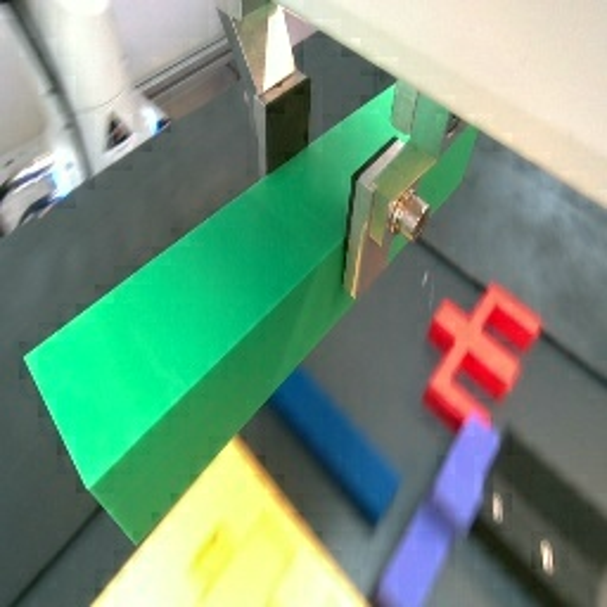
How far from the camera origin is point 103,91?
448mm

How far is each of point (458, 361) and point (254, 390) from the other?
0.366 metres

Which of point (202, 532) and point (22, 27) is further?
point (22, 27)

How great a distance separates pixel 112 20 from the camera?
1.429 feet

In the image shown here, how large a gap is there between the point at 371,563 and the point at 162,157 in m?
0.377

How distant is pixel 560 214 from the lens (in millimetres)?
464

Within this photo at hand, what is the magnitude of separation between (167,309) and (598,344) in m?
0.534

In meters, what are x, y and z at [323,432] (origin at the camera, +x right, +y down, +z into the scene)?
(0.028, 0.096, 0.376)

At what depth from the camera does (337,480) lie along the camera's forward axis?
14.80 inches

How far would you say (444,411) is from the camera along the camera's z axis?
16.25 inches

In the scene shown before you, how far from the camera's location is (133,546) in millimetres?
357

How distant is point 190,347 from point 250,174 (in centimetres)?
38.5

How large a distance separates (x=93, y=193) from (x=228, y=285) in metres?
0.319

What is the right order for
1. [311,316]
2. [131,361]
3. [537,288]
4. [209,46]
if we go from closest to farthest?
[131,361], [311,316], [537,288], [209,46]

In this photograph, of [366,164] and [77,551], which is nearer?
[366,164]

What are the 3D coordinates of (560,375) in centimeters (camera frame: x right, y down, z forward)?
(32.5, 6.4, 45.2)

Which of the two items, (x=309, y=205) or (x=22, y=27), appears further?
(x=22, y=27)

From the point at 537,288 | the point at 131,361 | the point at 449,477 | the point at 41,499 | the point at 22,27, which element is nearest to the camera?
the point at 131,361

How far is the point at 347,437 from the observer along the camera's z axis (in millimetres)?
374

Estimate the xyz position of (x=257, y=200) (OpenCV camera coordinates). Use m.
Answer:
(-0.014, -0.028, 0.130)

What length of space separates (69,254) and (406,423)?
0.374m

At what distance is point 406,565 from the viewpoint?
29.3cm

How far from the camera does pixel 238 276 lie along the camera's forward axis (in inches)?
4.44
